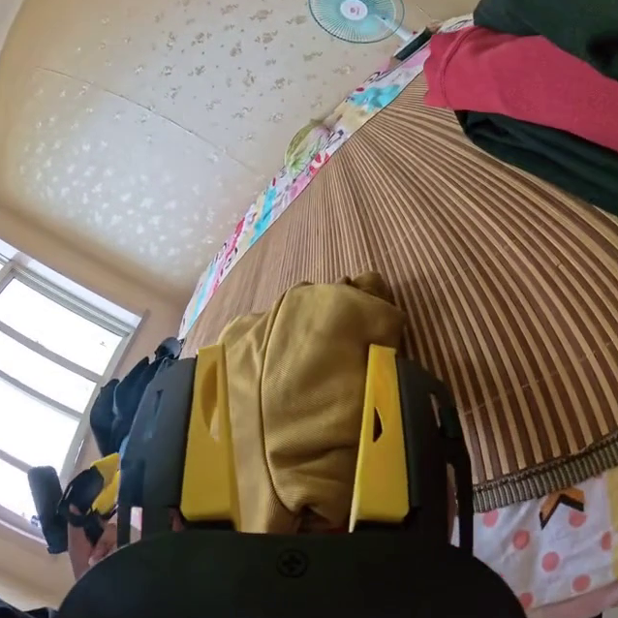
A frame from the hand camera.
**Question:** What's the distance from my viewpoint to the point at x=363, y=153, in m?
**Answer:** About 0.679 meters

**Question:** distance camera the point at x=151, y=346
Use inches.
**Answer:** About 89.9 inches

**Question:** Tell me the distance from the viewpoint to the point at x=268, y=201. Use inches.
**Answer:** About 61.0 inches

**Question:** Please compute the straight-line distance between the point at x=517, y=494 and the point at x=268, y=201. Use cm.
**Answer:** About 165.7 centimeters

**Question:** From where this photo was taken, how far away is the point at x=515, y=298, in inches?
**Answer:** About 7.4 inches

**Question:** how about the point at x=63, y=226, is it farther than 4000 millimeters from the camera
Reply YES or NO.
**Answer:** NO

